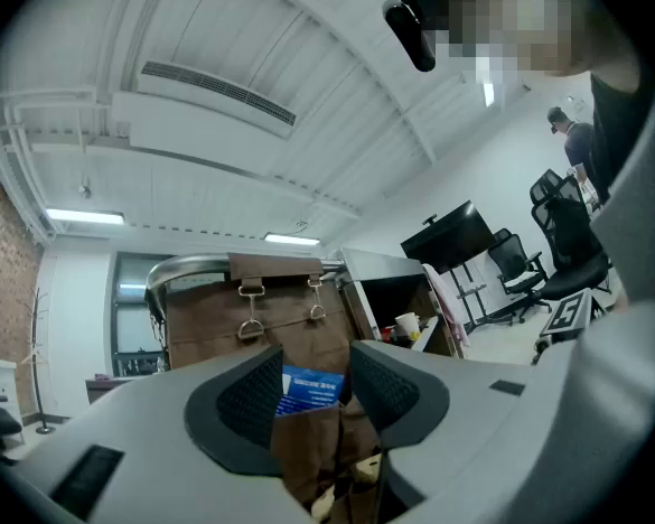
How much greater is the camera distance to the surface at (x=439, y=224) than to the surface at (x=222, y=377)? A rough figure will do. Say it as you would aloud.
Two hundred forty-two centimetres.
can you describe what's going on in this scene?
a gripper with two dark, textured fingers is pointed at a brown hanging bag that has something blue in it. behind it is a bright room with a white ceiling, strip lights, black office chairs and a screen on a stand. a person in a cap is in the background on the right, and someone else is partly visible up close with their face blurred out.
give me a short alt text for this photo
a fisheye view of a white-ceilinged room, with a gripper in front of a brown bag hanging by metal clips.
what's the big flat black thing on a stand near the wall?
a tv or monitor screen
